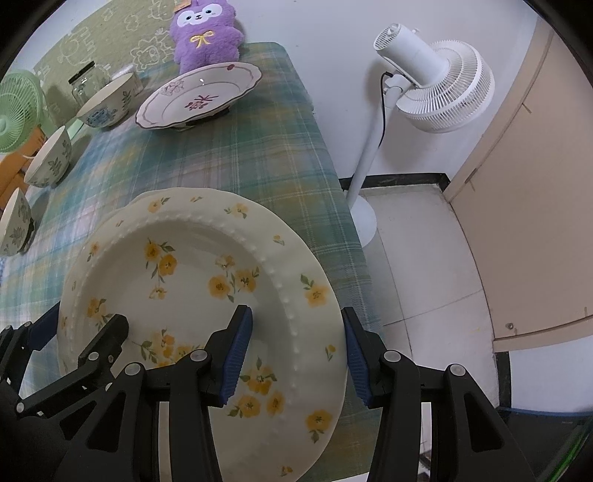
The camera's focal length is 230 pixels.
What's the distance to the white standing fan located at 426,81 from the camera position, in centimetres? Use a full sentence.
The white standing fan located at 426,81 has a depth from the camera of 33 centimeters.
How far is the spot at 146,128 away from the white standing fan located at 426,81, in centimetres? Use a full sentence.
distance from the spot at 146,128 to the white standing fan located at 426,81 is roughly 53 centimeters
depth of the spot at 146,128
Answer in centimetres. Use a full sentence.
From where the picture was taken, the spot at 146,128 is about 19 centimeters away.
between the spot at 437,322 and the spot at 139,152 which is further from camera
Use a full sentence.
Comparing the spot at 139,152 and the spot at 437,322, the more distant object is the spot at 437,322.
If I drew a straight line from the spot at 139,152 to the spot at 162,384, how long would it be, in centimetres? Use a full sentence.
The estimated distance from the spot at 162,384 to the spot at 139,152 is 28 centimeters.
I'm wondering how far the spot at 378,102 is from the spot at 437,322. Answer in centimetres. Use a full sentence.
Taking depth into account, the spot at 437,322 and the spot at 378,102 are 90 centimeters apart.
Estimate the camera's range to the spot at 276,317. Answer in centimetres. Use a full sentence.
The z-distance from the camera to the spot at 276,317 is 11 centimeters.
